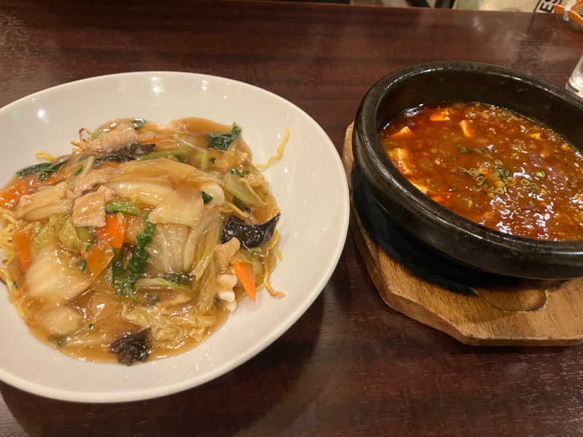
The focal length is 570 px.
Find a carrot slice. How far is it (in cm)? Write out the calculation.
Pixel: (245, 277)
Opposite edges: (237, 261), (254, 299)
Span in the image = sqrt((254 - 237)**2 + (299 - 261)**2) = 42 px
Real span ~ 2.8 cm
Distance from the camera = focal length * real span / span in the image = 570 * 2.8 / 42 = 38.0 cm
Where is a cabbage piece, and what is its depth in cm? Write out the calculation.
Pixel: (160, 172)
Opposite edges: (116, 170), (219, 180)
Span in the image = sqrt((219 - 116)**2 + (180 - 170)**2) = 103 px
Real span ~ 7.3 cm
Distance from the camera = focal length * real span / span in the image = 570 * 7.3 / 103 = 40.4 cm
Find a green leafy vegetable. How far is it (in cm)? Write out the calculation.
Pixel: (134, 263)
Opposite edges: (118, 295), (147, 215)
Span in the image = sqrt((147 - 118)**2 + (295 - 215)**2) = 85 px
Real span ~ 5.5 cm
Distance from the camera = focal length * real span / span in the image = 570 * 5.5 / 85 = 36.9 cm
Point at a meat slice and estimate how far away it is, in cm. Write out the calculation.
Pixel: (114, 139)
Opposite edges: (85, 150), (135, 131)
Span in the image = sqrt((135 - 85)**2 + (150 - 131)**2) = 53 px
Real span ~ 4.1 cm
Distance from the camera = focal length * real span / span in the image = 570 * 4.1 / 53 = 44.1 cm
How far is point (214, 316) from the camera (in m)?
0.364
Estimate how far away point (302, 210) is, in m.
0.418
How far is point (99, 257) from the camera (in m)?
0.366
